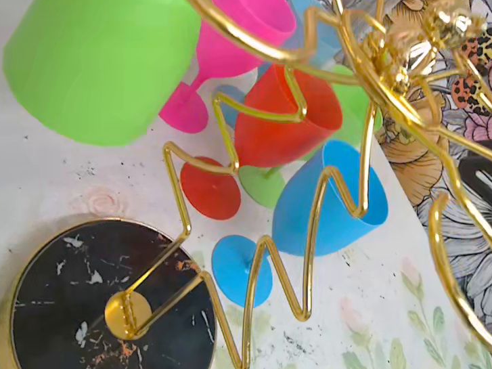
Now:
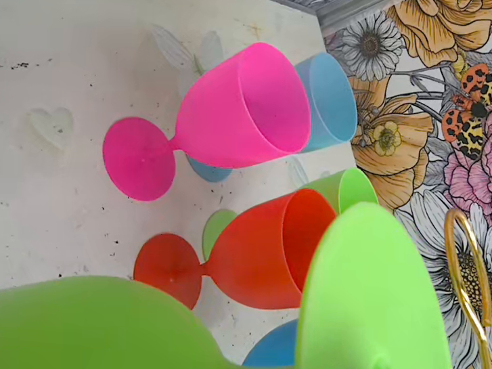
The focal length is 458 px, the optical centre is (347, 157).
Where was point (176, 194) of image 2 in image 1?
[212, 134]
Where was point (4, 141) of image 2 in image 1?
hidden
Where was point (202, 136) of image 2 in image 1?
[212, 40]
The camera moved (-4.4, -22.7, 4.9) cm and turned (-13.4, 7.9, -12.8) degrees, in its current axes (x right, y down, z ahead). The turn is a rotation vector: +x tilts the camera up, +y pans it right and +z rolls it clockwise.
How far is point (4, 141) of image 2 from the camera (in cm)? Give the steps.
In image 1: hidden, so can't triangulate
Estimated depth ≈ 33.0 cm
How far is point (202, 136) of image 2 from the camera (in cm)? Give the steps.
In image 1: (212, 40)
Lens distortion: small, but non-square pixels can throw off triangulation
Estimated depth ≈ 34.6 cm
